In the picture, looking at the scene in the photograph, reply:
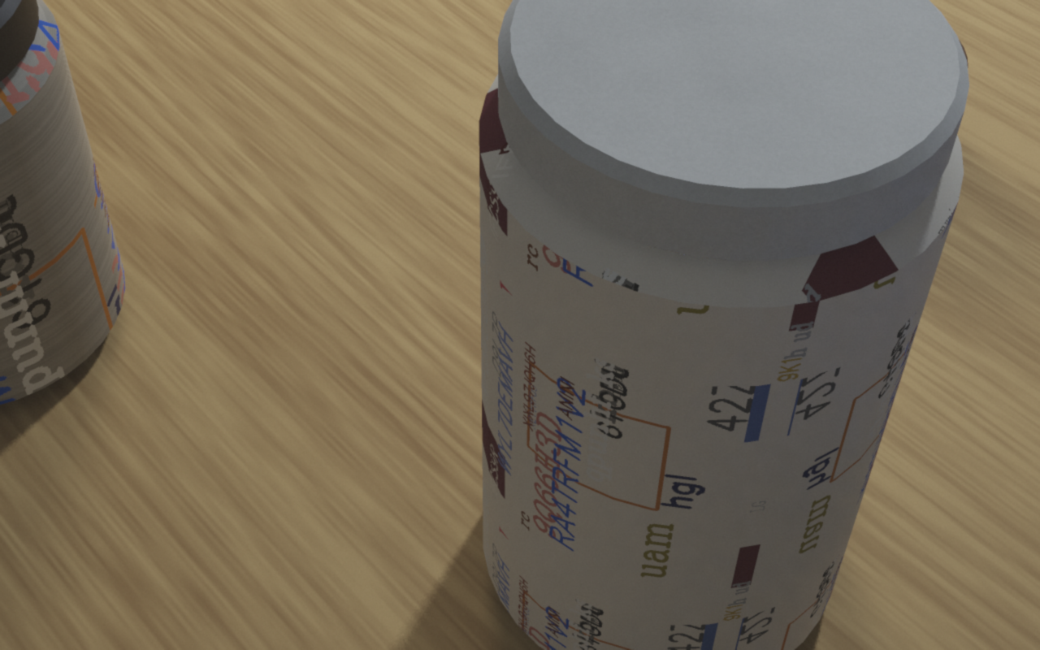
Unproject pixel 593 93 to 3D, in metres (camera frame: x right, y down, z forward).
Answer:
(0.012, -0.037, 0.225)

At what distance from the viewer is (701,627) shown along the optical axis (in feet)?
0.958

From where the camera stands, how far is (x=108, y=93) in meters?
0.460

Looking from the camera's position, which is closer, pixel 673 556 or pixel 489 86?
pixel 673 556

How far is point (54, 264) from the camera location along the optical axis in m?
0.349

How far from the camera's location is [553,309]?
0.783 feet

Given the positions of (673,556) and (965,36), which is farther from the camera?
(965,36)

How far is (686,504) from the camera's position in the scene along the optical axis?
0.854 feet

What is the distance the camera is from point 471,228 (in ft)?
1.377

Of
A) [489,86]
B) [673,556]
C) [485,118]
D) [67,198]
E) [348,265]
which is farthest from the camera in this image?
[489,86]

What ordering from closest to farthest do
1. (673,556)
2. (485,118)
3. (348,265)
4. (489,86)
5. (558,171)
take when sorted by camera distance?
(558,171)
(485,118)
(673,556)
(348,265)
(489,86)

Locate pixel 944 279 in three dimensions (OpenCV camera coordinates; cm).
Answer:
(12.1, -1.3, 40.8)

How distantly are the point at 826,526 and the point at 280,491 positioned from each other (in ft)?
0.461

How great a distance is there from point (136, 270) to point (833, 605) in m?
0.212

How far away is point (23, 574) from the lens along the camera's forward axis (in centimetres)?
33.8

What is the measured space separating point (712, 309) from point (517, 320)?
42 mm

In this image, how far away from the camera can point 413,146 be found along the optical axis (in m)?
0.445

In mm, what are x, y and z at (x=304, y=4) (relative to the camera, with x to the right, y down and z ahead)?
(-75, -111, 495)

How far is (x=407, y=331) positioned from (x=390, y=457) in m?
0.043

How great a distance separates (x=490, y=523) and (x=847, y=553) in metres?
0.091

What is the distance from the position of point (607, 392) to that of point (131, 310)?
0.641 ft

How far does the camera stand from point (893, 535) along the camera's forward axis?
1.143 feet
